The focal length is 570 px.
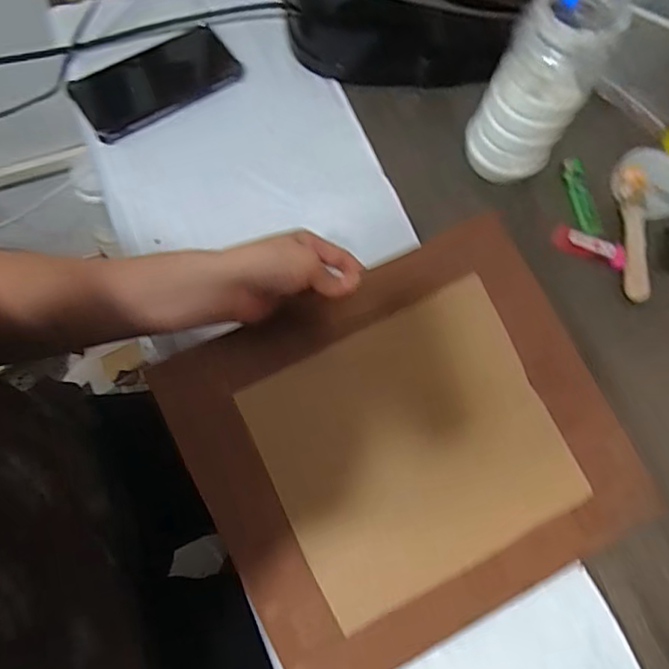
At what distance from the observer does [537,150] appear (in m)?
0.56

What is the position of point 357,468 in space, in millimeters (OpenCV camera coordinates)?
(18, 108, 451)

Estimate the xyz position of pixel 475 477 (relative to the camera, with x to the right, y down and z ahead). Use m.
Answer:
(0.115, 0.118, 0.470)

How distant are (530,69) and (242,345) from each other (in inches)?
12.82

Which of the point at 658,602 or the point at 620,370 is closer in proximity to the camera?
the point at 658,602

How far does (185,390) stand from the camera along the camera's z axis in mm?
439

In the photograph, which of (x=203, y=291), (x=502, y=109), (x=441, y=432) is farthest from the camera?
(x=502, y=109)

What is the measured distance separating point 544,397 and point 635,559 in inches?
5.81

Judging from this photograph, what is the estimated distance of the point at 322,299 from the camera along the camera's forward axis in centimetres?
49.0

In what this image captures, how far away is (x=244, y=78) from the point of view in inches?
24.54

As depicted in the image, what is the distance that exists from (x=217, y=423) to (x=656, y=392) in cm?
39.7

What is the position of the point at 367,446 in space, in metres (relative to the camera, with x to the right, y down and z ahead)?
(0.026, 0.091, 0.456)

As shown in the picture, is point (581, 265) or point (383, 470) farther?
point (581, 265)

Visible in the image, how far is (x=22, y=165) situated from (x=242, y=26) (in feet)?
1.56

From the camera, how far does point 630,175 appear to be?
595 millimetres

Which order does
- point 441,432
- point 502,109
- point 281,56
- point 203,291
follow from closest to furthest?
point 203,291
point 441,432
point 502,109
point 281,56

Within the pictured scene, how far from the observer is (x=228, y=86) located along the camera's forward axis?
61.9 centimetres

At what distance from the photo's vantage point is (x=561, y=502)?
0.47 metres

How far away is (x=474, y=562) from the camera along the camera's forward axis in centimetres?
44.6

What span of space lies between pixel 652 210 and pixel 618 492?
28.7 centimetres

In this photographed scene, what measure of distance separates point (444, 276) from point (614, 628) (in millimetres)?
316

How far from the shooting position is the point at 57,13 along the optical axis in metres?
0.64

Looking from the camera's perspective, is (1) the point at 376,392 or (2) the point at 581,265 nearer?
(1) the point at 376,392
